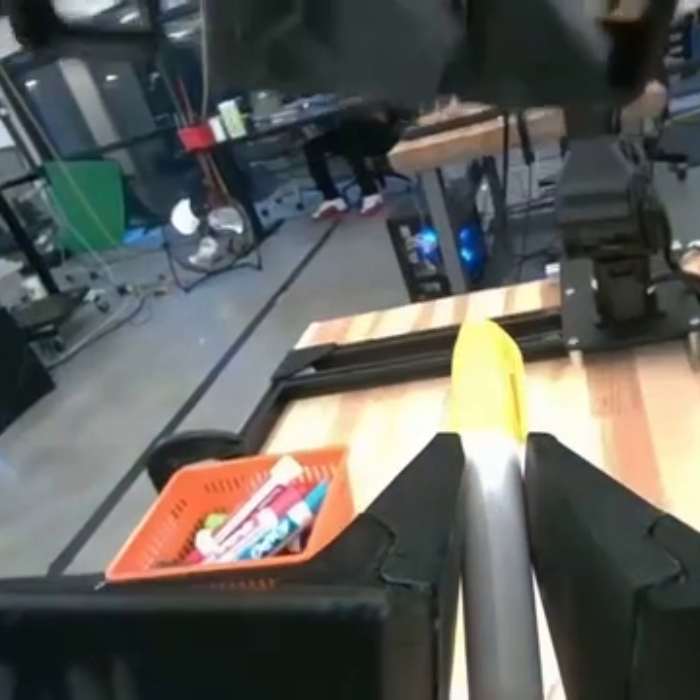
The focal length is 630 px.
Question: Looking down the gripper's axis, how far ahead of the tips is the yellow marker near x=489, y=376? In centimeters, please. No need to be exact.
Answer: Around 1 centimetre

